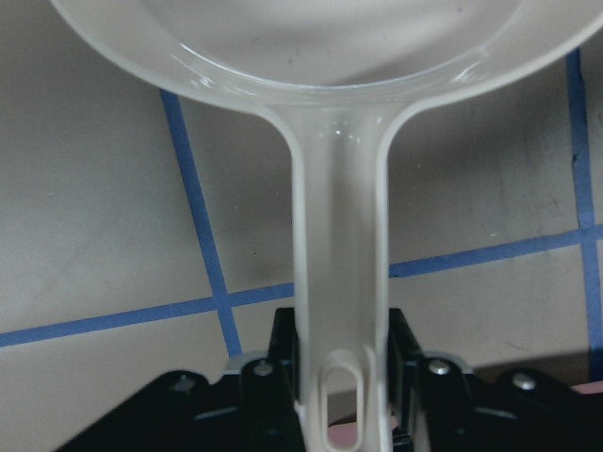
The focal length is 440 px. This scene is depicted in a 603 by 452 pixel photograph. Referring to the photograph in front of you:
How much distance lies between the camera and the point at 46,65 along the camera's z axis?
0.856 feet

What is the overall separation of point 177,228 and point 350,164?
164 millimetres

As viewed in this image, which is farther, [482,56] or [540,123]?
[540,123]

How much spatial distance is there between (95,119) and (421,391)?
0.816 ft

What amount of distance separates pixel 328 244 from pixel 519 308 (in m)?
0.194

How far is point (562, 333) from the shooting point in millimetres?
291

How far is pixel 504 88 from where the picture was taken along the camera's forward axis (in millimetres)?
258

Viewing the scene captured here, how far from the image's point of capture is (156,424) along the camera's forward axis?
0.090m

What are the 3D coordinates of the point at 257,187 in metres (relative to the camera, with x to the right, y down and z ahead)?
(-0.032, -0.023, 0.274)

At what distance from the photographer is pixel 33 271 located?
290 mm

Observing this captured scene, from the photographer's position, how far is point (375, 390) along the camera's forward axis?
14.3cm

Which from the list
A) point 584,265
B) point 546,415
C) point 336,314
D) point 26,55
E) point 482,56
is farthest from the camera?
point 584,265

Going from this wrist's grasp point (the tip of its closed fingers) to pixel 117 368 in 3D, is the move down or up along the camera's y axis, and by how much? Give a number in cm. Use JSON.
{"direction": "down", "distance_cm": 6.1}

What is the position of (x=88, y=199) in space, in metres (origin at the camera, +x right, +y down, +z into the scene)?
(-0.140, -0.016, 0.278)

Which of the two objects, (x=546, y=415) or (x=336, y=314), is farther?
(x=336, y=314)

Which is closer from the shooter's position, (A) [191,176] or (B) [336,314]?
(B) [336,314]

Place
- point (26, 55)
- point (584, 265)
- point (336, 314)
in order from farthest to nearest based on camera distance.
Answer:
point (584, 265) > point (26, 55) > point (336, 314)

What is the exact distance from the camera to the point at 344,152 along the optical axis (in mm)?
152

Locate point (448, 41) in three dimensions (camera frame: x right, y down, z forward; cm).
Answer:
(6.1, -8.0, 19.1)

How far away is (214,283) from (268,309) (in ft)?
0.128

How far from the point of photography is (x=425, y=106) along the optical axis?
0.142m

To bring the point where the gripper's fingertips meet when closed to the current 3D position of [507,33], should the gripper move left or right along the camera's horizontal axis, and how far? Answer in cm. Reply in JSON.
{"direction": "right", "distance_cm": 7.1}

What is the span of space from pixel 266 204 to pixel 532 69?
16.8 cm

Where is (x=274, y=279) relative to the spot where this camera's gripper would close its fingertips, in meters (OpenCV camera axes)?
(-0.034, -0.003, 0.128)

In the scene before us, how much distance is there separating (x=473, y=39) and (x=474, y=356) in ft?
0.668

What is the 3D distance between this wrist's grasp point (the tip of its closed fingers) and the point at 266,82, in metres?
0.115

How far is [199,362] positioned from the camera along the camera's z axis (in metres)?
0.302
